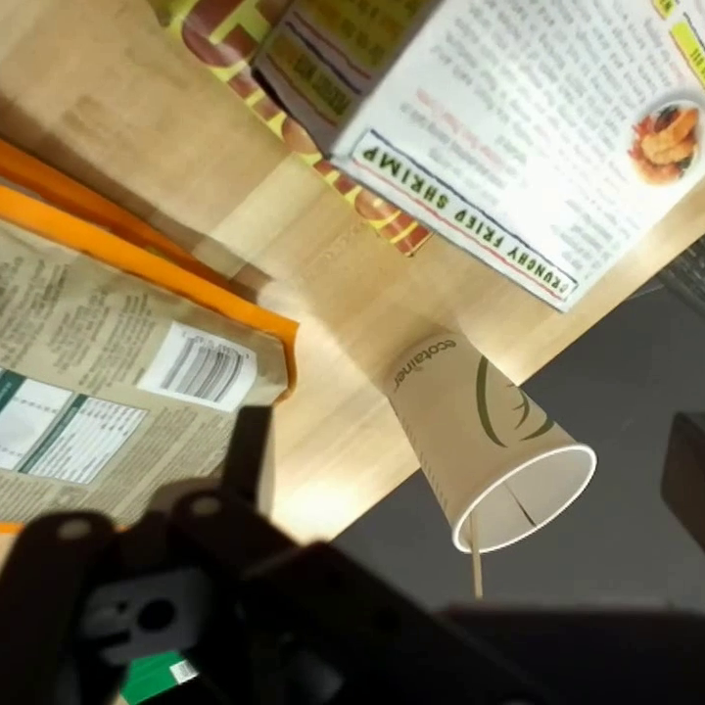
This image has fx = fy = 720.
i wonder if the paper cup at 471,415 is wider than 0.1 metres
No
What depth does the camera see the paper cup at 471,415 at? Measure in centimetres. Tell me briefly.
The estimated depth of the paper cup at 471,415 from the camera is 39 centimetres.
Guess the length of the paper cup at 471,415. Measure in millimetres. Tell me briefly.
Lengthwise, the paper cup at 471,415 comes in at around 128 millimetres.
